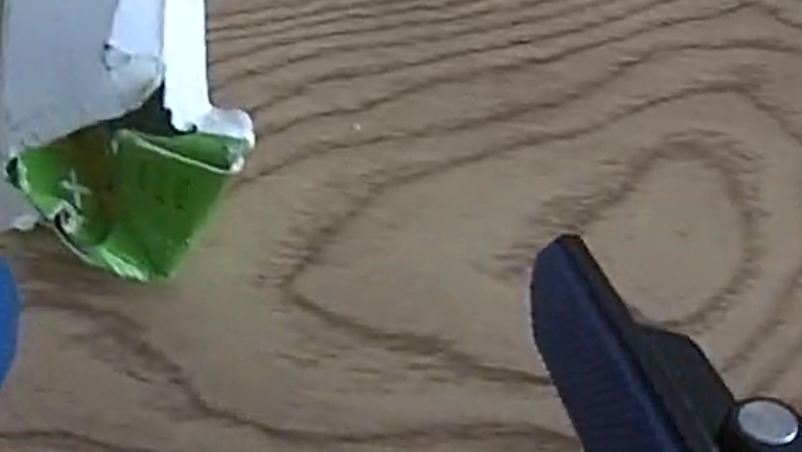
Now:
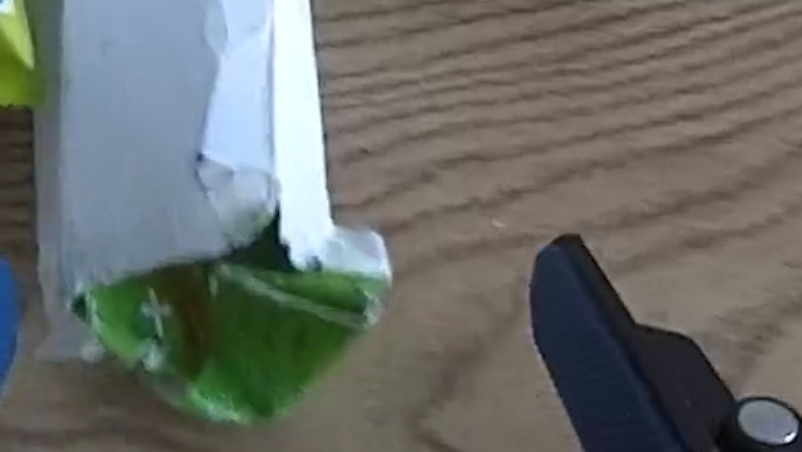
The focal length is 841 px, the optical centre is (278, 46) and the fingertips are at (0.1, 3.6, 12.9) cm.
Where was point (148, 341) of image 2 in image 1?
[67, 206]
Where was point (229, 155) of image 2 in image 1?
[128, 45]
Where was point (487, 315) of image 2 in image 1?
[346, 199]
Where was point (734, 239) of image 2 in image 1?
[559, 139]
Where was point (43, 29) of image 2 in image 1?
out of view
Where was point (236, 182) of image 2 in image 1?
[132, 64]
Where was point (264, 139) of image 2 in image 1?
[156, 33]
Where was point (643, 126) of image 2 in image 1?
[484, 50]
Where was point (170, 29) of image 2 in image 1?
out of view
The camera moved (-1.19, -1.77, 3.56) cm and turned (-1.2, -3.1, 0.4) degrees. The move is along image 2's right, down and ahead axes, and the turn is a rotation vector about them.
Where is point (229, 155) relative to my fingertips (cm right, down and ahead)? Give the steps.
Match in image 1: (128, 45)
Lens distortion: small
With the camera's turn undone = (128, 45) rotated by (1.2, 3.1, -0.4) degrees = (174, 28)
Parallax in y = 28 − 155 = -127 px
Pixels from centre = 28 − 46 = -18 px
Depth = (focal length × move down − pixels from centre × move ahead) / parallax = (841 × (-1.77) − (-18) × 3.56) / (-127) = (-1488.57 − (-64.08)) / (-127) = -1424.49 / (-127) = 11.2 cm
Right of the camera = (x − centre x) × depth / focal length = (229 − 278) × 11.2 / 841 = -0.7 cm
Down from the camera = (y − centre y) × depth / focal length = (155 − 46) × 11.2 / 841 = 1.5 cm
From the fingertips = (right, down, depth) − fingertips = (-0.7, 1.5, 11.2) − (0.1, 3.6, 12.9) = (-0.8, -2.1, -1.7) cm
Would the fingertips close on that exact spot? no
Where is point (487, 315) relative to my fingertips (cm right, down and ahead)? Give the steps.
Match in image 1: (346, 199)
Lens distortion: too large to triangulate
Depth by eye ≈ 13.4 cm
Right of the camera ≈ 3.6 cm
Down from the camera ≈ 4.6 cm
From the fingertips = (right, down, depth) − fingertips = (3.6, 4.6, 13.4) − (0.1, 3.6, 12.9) = (3.5, 1.0, 0.5) cm
Would the fingertips close on that exact spot? maybe
